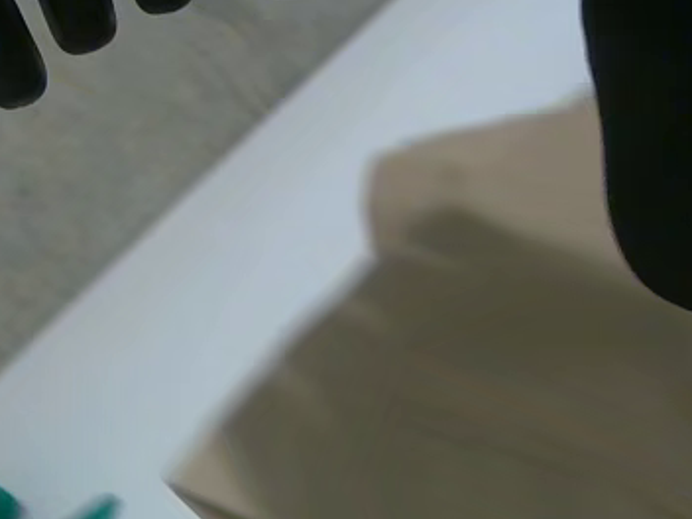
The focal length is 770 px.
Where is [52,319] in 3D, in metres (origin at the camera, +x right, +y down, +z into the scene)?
(-0.261, 0.053, 0.670)

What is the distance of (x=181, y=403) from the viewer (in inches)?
16.25

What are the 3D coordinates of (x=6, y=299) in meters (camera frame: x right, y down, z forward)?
(-0.294, 0.035, 0.651)

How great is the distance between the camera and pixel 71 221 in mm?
659

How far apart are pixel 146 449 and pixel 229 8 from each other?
42.5 cm

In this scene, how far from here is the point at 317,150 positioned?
0.561 m

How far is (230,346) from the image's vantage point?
0.424 metres

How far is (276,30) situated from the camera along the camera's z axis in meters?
0.699

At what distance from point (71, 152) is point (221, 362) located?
0.318 metres

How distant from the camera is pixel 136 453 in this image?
0.404 metres

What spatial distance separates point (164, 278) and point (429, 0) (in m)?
0.328

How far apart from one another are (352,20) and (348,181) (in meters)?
0.302

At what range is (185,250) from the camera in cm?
58.4

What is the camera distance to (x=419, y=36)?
0.603 meters

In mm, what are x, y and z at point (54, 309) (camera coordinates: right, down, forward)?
(-259, 45, 670)

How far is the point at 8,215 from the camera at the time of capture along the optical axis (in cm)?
63.5

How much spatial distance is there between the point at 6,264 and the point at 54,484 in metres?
0.274

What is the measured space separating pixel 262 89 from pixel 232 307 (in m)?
0.311
